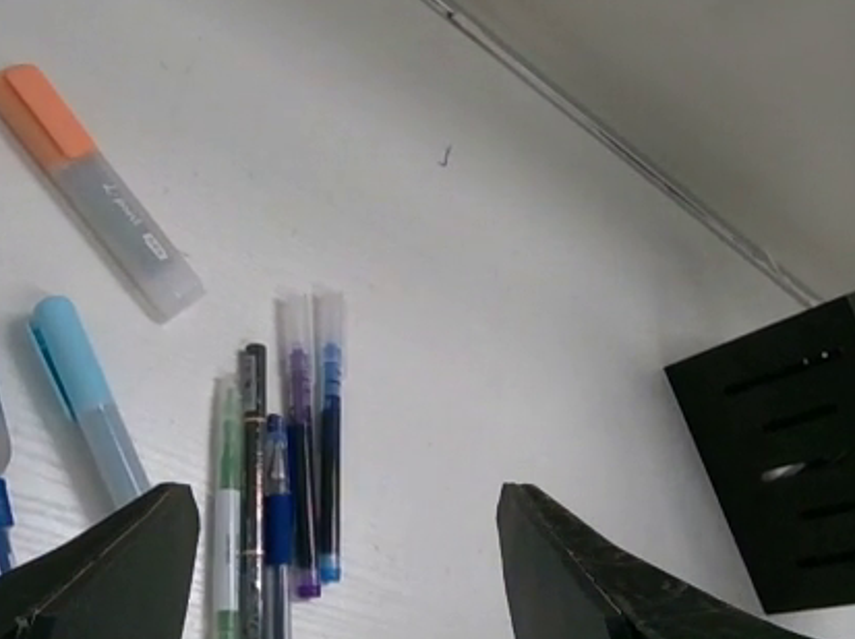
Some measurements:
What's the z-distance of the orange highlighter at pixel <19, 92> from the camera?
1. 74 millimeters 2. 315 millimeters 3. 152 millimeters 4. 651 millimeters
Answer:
2. 315 millimeters
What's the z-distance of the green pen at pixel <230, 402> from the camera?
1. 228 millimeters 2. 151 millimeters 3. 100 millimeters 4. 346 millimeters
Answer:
4. 346 millimeters
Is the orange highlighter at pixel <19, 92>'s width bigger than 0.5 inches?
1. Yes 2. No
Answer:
1. Yes
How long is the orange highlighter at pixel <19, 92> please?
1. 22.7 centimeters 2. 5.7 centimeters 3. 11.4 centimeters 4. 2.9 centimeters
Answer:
3. 11.4 centimeters
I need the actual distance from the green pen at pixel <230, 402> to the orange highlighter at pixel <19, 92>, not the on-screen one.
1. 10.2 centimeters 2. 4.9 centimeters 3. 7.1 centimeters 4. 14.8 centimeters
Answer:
4. 14.8 centimeters
